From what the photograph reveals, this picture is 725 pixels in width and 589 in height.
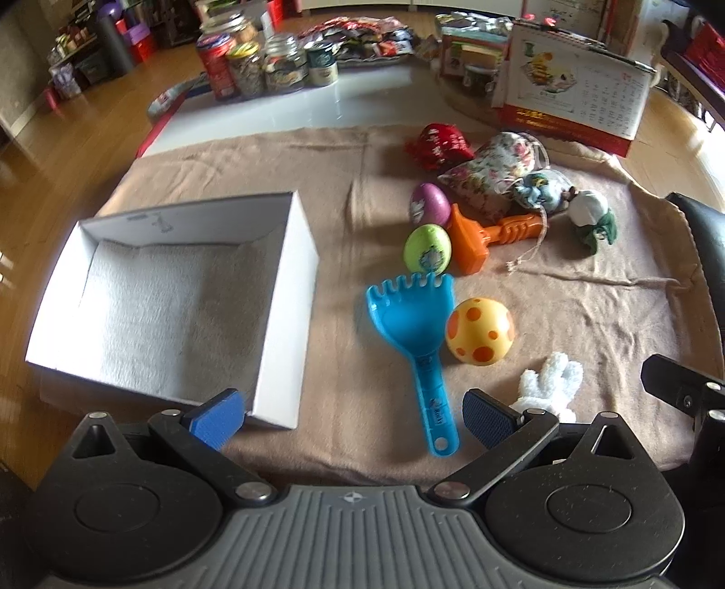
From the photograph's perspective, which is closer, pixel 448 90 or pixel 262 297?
pixel 262 297

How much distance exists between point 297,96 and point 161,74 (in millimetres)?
1835

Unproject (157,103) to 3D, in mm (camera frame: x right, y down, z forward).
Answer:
(-620, -665, 775)

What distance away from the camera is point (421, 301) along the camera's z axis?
355 mm

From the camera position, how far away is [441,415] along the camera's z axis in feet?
0.978

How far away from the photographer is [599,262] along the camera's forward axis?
1.185 feet

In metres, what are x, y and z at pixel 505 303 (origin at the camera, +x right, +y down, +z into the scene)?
(0.170, -0.012, 0.354)

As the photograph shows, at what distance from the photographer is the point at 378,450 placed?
30.4cm

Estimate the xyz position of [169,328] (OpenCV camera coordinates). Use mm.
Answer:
(-208, 16, 339)

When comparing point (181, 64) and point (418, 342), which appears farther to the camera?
point (181, 64)

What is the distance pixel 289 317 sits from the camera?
0.943 feet

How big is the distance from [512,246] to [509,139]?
0.508 ft

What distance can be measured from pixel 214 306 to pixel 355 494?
324mm

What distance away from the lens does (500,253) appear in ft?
1.245

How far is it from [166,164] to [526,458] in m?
0.684

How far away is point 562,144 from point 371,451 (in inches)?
20.55

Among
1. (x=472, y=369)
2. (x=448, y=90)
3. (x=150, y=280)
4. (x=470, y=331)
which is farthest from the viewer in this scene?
(x=448, y=90)

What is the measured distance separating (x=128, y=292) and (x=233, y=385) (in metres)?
0.208

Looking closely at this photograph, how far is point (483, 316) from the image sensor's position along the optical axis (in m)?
0.278

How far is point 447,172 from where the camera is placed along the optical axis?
1.331ft

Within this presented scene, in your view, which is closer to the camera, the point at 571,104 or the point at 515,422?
the point at 515,422

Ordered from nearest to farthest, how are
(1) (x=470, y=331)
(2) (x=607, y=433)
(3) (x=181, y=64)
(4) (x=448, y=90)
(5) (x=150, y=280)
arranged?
(2) (x=607, y=433) → (1) (x=470, y=331) → (5) (x=150, y=280) → (4) (x=448, y=90) → (3) (x=181, y=64)

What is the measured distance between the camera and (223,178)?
18.89 inches
